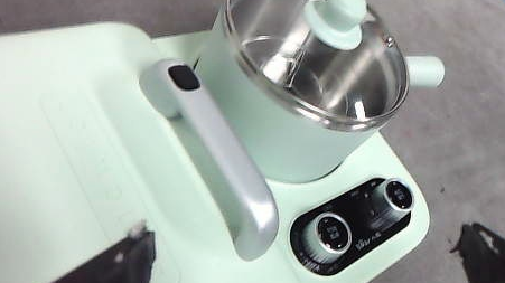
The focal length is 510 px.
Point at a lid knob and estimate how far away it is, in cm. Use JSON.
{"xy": [335, 18], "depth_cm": 35.8}
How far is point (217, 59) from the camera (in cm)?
36.6
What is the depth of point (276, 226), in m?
0.310
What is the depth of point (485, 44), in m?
0.828
